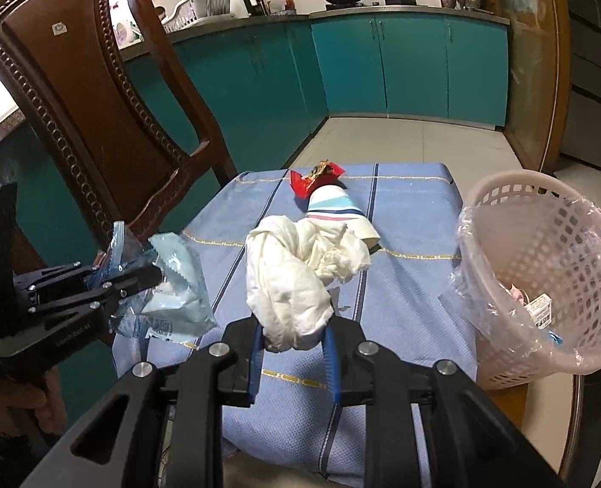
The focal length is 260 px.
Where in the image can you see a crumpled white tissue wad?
(294, 273)

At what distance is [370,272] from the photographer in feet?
0.897

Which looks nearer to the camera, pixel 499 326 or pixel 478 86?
pixel 499 326

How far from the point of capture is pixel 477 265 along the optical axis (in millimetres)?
190

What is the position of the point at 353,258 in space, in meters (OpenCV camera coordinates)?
(0.027, 0.008, 0.133)

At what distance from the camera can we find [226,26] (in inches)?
26.17

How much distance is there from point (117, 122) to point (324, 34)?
5.128 feet

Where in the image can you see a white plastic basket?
(552,264)

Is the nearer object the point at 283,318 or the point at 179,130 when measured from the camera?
the point at 283,318

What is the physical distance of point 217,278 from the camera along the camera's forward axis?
1.062ft

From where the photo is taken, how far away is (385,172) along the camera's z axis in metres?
0.398

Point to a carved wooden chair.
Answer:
(86, 99)

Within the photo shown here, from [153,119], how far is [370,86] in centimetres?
154.3

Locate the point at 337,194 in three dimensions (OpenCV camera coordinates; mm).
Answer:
(45, -59, 306)

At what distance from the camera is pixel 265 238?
121mm

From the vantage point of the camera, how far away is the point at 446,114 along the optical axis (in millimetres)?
1344

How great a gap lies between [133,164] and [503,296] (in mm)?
441

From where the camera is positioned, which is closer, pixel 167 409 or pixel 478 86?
pixel 167 409

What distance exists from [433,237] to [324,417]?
23.0 centimetres

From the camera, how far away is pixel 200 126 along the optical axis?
414mm
